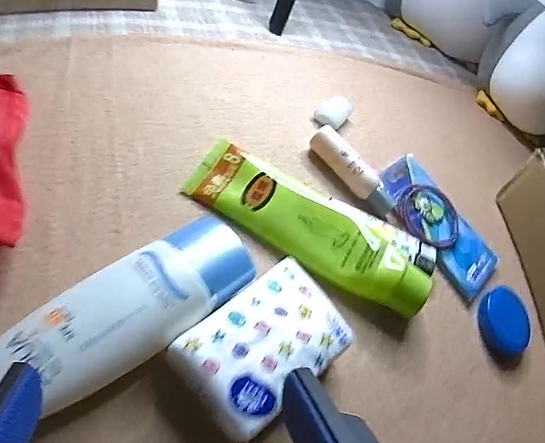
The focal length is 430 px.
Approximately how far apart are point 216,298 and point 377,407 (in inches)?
4.34

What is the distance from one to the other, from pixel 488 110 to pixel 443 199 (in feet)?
0.705

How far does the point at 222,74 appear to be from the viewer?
327 mm

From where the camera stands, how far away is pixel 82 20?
1.075 feet

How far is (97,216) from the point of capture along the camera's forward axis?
22.5 centimetres

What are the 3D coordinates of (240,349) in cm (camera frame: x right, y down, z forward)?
(-1.2, 5.5, 18.0)

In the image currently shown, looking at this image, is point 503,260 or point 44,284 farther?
point 503,260

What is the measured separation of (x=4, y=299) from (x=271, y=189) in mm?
161

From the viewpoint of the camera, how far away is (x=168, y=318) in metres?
0.181

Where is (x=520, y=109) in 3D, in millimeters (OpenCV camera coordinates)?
(292, -128, 427)

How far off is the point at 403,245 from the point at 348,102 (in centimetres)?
12.8

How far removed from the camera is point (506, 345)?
25.9 cm

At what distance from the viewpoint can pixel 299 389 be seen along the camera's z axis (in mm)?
102

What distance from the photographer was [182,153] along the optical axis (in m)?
0.270

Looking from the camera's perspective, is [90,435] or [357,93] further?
[357,93]

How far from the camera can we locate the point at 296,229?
0.248 meters

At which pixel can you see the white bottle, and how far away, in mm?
[111,314], 171 mm
